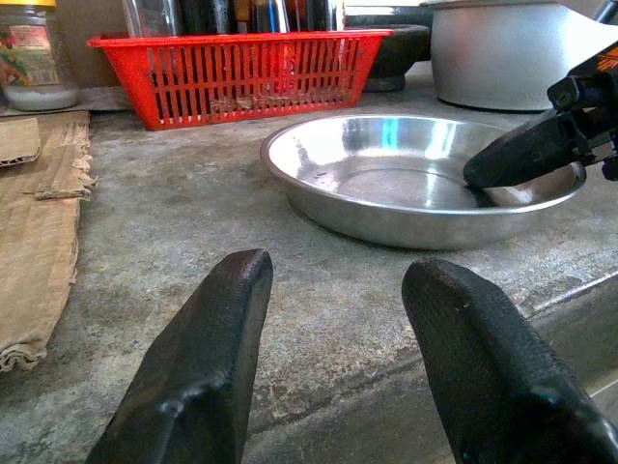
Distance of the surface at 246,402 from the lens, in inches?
3.1 inches
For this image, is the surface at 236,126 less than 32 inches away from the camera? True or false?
True
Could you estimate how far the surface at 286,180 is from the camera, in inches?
7.1 inches
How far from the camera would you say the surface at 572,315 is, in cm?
15.5 centimeters
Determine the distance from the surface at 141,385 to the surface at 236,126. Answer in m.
0.349 meters
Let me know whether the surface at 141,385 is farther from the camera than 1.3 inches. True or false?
True
